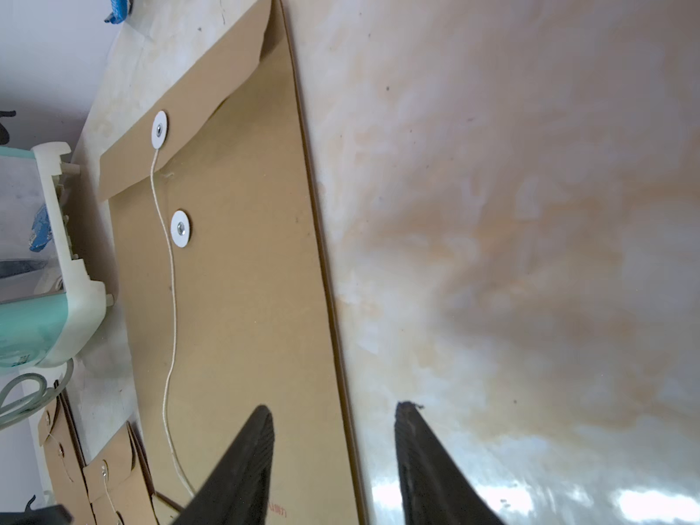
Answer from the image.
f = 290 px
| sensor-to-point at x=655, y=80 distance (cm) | 7.8 |
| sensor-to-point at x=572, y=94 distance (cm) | 8.6 |
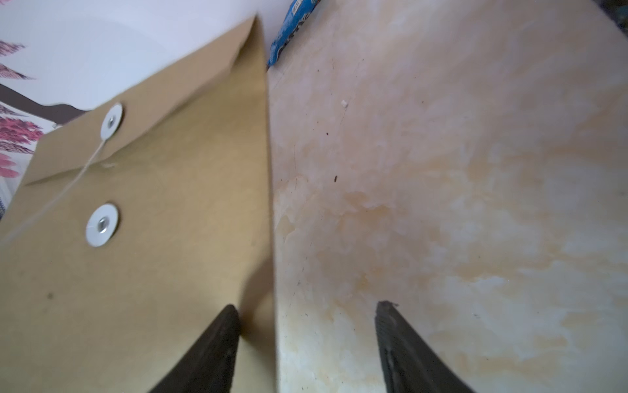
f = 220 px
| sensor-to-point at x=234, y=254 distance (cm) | 10.4 |
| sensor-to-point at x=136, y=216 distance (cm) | 13.1 |
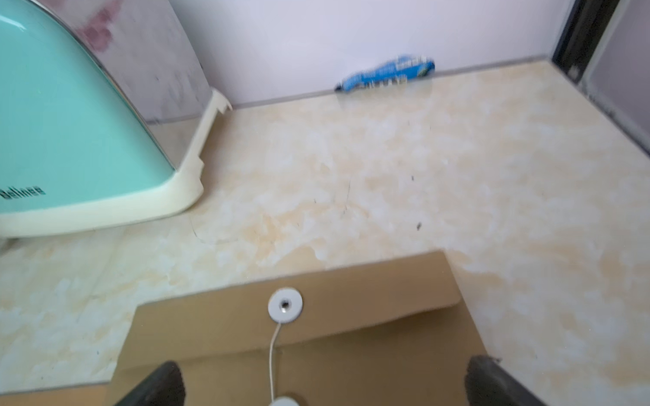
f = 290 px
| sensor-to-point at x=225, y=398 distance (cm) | 17.5 |
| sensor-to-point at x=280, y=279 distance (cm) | 22.1 |
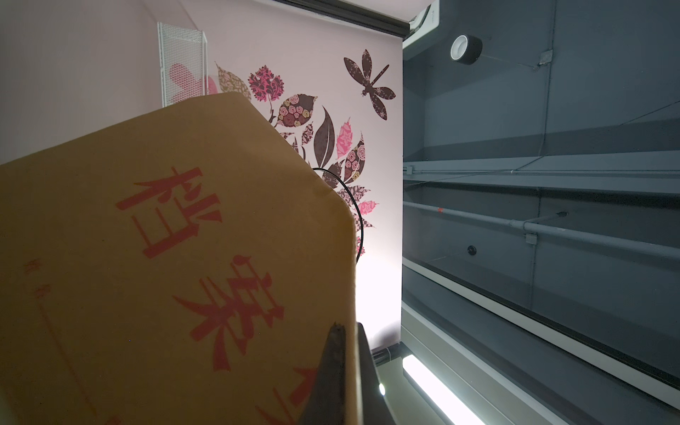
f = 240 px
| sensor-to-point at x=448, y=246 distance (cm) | 310.6 |
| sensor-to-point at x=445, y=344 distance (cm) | 216.9 |
